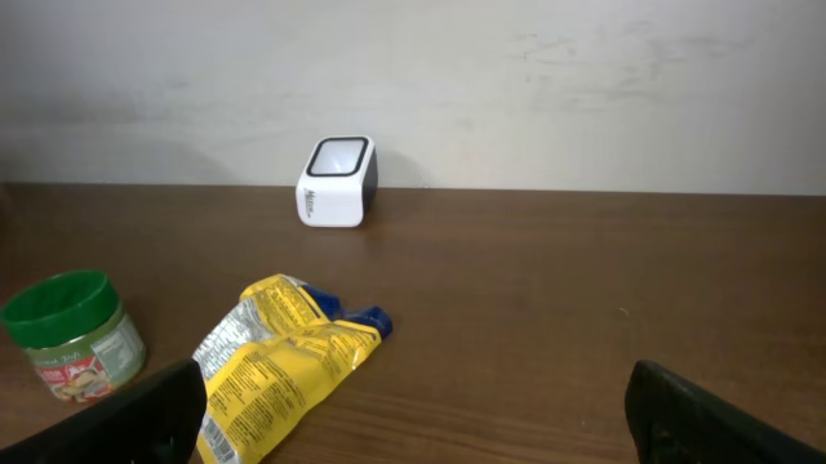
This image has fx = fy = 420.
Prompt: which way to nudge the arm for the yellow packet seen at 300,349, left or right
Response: Left

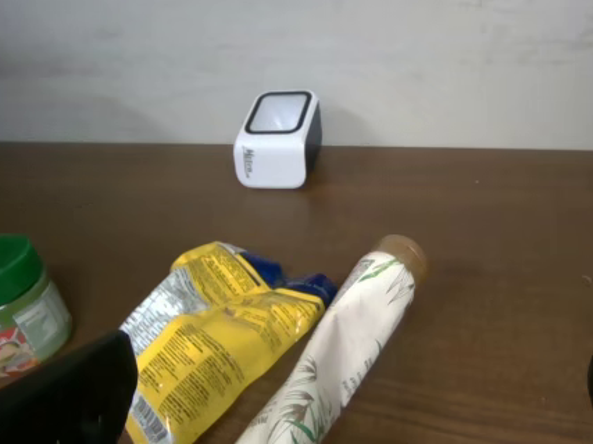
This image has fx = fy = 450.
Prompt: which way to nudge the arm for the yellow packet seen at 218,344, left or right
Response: Left

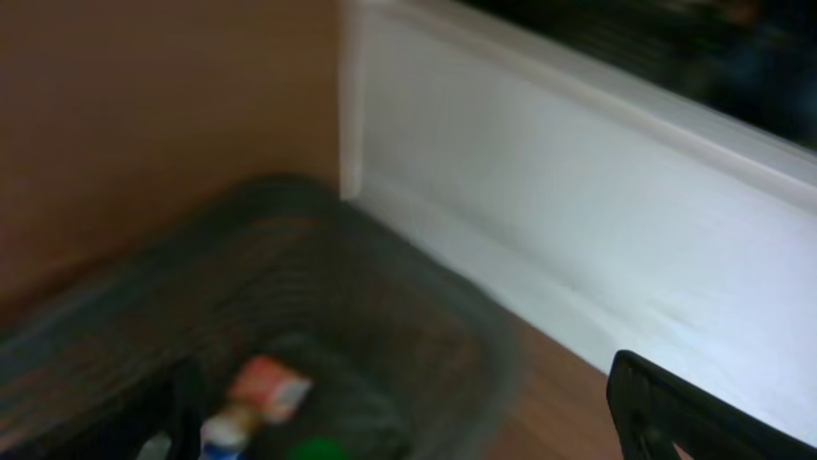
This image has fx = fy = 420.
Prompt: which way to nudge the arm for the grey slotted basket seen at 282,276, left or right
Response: Left

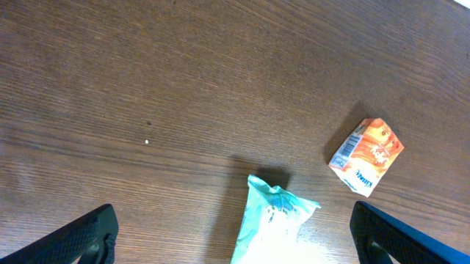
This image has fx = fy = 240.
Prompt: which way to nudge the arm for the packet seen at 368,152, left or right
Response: Right

